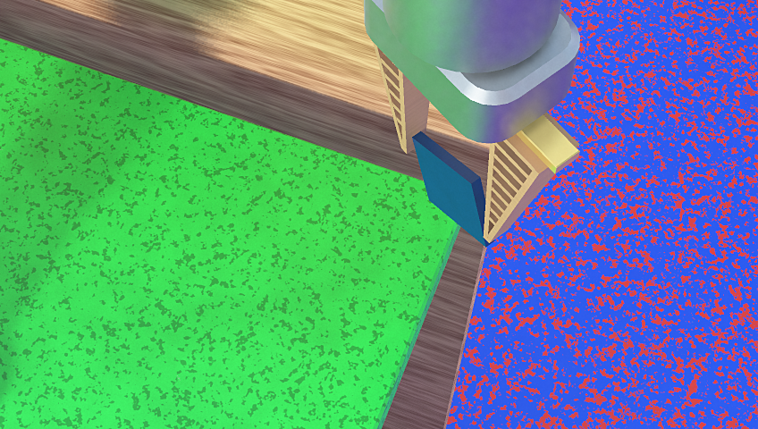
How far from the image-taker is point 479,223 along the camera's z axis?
656mm

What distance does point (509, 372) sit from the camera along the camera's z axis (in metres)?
1.416

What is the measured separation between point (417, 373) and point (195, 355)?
0.487 m

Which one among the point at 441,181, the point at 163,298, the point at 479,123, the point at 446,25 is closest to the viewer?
the point at 446,25

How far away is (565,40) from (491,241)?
6.27 inches

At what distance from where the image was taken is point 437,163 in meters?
0.656

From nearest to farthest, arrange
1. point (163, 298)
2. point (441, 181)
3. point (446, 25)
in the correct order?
point (446, 25) → point (441, 181) → point (163, 298)

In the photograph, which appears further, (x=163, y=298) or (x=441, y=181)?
(x=163, y=298)

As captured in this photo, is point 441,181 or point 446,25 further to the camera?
point 441,181

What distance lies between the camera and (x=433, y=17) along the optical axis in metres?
0.480

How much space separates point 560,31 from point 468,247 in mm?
463

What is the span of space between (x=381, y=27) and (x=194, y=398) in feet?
0.960

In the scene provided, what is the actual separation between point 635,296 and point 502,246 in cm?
16.2

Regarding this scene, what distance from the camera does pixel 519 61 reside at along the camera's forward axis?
50.7cm

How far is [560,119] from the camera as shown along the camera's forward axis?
1581 mm

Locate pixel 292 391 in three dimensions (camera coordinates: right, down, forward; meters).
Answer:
(-0.050, 0.102, 0.744)

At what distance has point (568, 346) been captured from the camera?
1.434m

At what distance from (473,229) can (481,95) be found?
17.1 cm

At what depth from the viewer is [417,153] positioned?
2.202 ft

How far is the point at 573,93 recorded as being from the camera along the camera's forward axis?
1.600 metres

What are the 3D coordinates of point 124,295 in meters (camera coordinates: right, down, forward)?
(-0.152, 0.048, 0.770)

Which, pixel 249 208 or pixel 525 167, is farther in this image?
pixel 249 208

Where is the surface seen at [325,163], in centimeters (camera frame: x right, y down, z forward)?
(-3.4, -3.3, 82.0)
